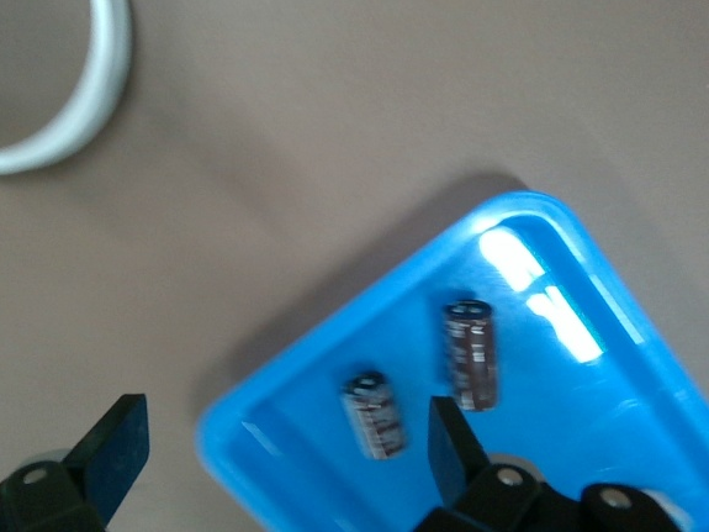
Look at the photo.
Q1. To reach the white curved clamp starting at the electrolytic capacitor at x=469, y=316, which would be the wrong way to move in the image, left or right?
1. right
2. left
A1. 1.

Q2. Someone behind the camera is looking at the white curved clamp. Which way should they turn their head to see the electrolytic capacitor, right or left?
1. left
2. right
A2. 2.

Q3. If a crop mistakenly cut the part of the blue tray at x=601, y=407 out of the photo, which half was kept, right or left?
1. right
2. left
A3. 2.

